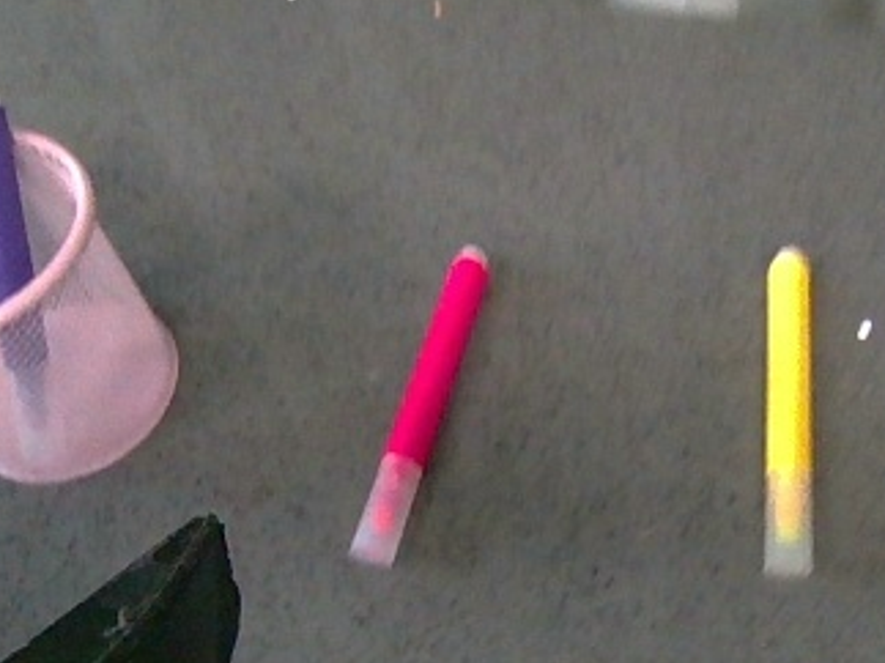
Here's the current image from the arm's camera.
Placing a thin print of this photo face up on a lightbox and looking down, which side would the pink cup @ (50, 379) appear on: left or right?
Left

A horizontal scan of the image sees the pink pen @ (464, 294) before the pink cup @ (50, 379). At which edge, right or left, does the scan finish?
Left

Suppose a hand presses on the camera-view right side of the pink pen @ (464, 294) and shoves it sideways; will the pink pen @ (464, 294) go away from the gripper or toward the gripper?
Away from the gripper

